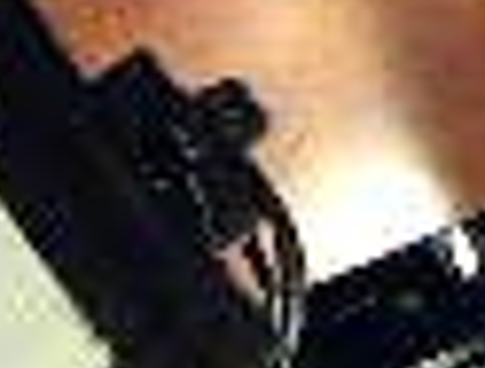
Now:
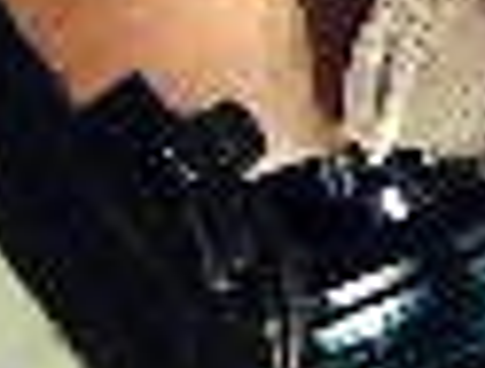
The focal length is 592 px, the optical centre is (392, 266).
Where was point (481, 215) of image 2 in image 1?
out of view
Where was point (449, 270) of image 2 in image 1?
out of view
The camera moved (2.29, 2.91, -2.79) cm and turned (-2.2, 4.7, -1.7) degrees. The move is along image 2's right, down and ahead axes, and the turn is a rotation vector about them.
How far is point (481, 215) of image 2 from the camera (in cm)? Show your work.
Same point in image 1: out of view, so can't triangulate
Estimated depth ≈ 41.7 cm
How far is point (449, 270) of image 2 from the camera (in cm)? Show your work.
Same point in image 1: out of view, so can't triangulate
Estimated depth ≈ 42.4 cm
